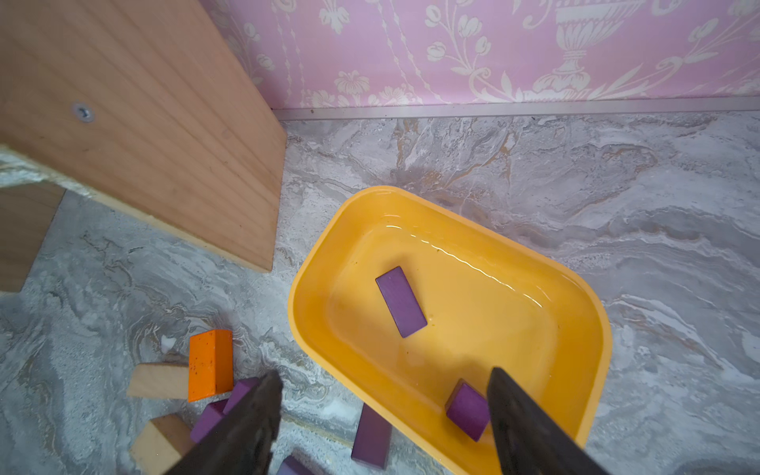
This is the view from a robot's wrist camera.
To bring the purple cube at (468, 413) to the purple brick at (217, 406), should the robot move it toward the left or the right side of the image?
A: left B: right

A

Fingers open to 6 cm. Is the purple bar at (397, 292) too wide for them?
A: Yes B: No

B

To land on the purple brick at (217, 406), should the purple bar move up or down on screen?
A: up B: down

B

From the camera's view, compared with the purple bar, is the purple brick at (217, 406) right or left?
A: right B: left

B

